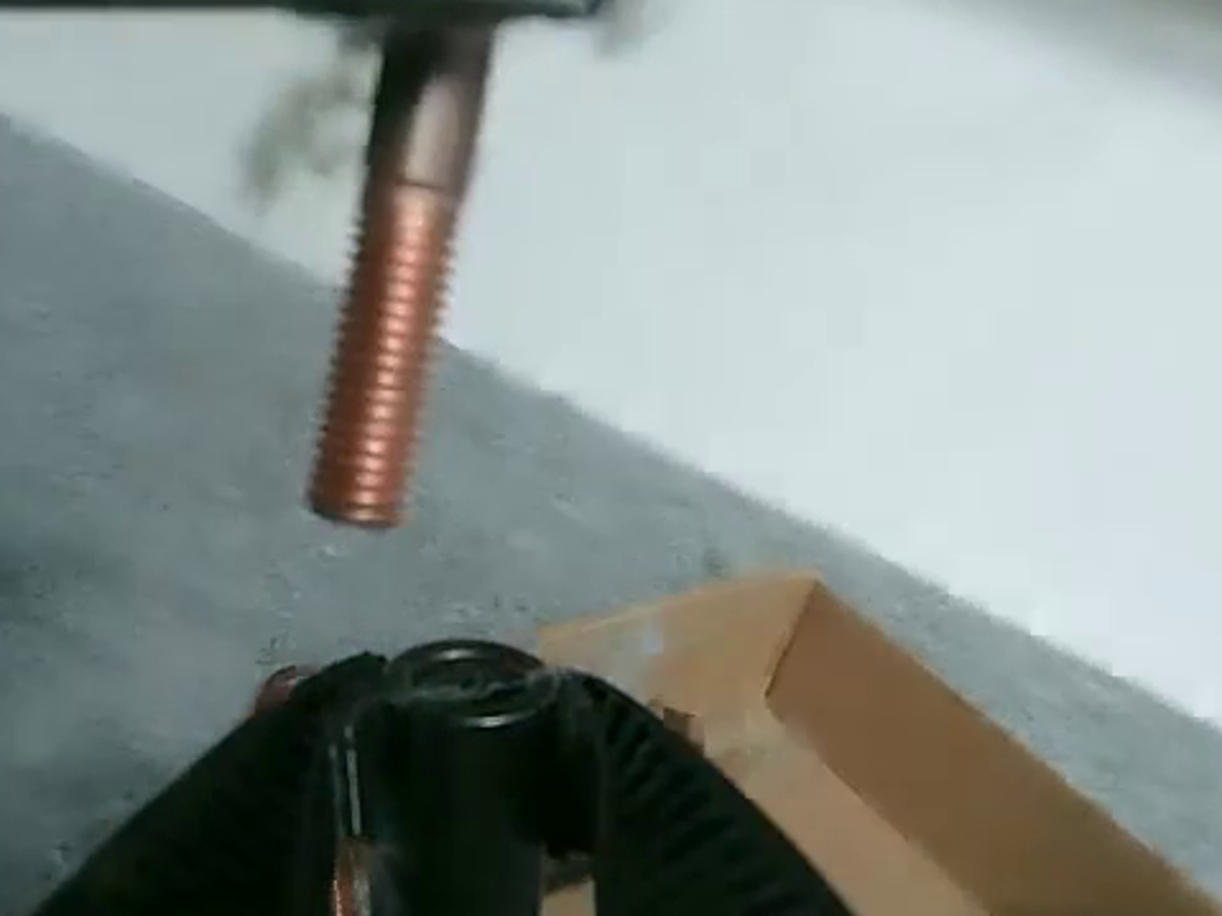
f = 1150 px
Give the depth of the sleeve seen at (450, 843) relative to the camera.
approx. 11.4 centimeters
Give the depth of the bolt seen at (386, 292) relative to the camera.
approx. 10.3 centimeters
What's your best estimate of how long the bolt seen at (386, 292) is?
approx. 4.6 centimeters
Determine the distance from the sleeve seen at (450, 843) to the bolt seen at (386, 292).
approx. 5.4 centimeters
